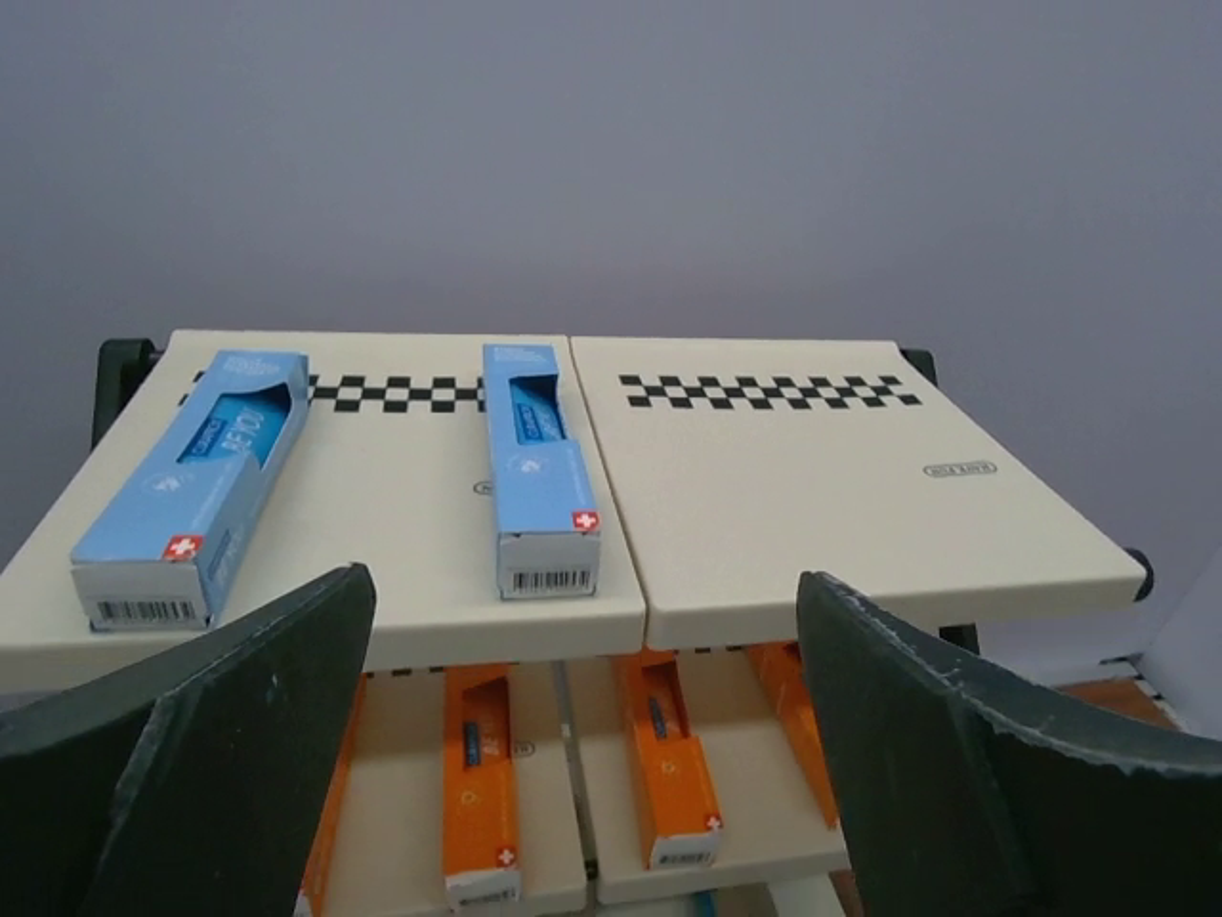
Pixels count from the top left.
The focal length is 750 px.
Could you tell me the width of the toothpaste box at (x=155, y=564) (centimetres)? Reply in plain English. Around 4.6 centimeters across.
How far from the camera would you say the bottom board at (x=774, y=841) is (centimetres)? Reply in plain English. Approximately 41.9 centimeters.
